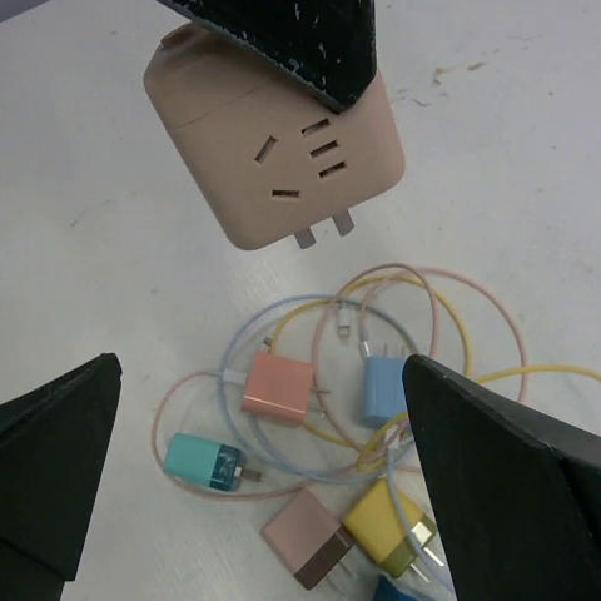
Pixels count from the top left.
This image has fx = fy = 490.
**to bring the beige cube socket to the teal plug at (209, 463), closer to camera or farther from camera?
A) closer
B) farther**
B

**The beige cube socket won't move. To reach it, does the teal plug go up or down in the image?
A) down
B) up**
B

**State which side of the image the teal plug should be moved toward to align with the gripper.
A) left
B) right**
B

